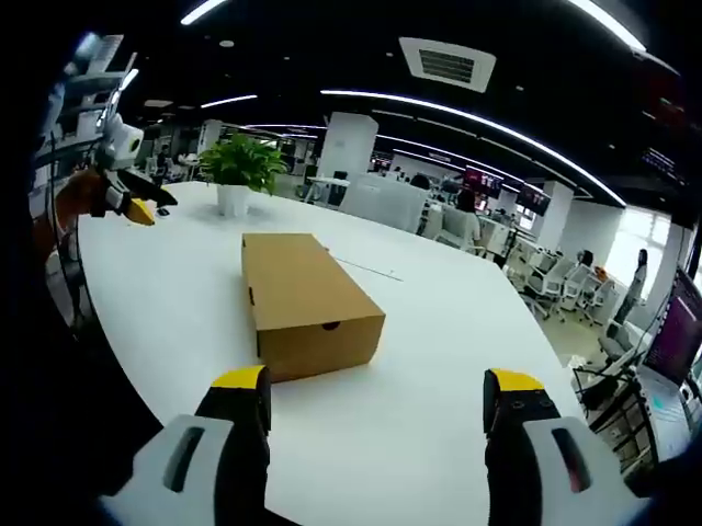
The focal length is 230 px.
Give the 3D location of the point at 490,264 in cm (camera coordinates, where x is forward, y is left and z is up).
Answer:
(103.9, -61.1, 1.7)

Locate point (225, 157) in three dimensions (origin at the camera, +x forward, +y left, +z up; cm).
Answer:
(63.1, 50.7, 39.3)

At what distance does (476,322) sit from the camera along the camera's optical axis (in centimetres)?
50.3

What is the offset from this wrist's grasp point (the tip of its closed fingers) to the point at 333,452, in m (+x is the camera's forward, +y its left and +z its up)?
(0.057, 0.048, -0.140)

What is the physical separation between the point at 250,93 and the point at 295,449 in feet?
18.786

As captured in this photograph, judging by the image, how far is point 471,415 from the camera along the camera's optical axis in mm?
255

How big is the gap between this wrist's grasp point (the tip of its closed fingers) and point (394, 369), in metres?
0.219

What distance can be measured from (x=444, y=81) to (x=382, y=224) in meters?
2.375

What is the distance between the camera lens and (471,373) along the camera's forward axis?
0.340 meters

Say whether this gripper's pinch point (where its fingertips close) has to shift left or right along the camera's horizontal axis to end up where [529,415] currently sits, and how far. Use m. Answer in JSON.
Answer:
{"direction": "right", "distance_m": 0.047}

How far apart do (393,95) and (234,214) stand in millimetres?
4013

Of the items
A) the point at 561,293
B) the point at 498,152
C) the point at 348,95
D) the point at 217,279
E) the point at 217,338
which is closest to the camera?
the point at 217,338

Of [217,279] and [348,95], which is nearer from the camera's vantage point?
[217,279]

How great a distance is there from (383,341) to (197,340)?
0.991 feet

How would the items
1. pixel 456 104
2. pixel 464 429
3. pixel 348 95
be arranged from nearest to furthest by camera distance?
pixel 464 429 → pixel 456 104 → pixel 348 95

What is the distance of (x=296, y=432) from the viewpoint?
195 mm

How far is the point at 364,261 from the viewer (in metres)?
0.680

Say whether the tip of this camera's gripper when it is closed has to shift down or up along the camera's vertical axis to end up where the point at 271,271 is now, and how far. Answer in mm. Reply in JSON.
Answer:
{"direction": "up", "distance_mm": 51}

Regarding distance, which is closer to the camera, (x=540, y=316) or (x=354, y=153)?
(x=540, y=316)

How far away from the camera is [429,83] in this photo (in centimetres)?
274.8

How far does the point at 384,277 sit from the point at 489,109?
13.407ft

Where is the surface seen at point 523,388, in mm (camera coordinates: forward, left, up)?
(75, -69, -54)

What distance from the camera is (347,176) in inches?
191.36

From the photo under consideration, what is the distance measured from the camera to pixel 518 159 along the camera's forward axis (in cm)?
465.3

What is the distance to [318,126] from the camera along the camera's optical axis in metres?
4.947

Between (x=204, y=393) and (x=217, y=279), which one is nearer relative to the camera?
(x=204, y=393)

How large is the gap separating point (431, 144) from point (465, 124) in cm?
132.0
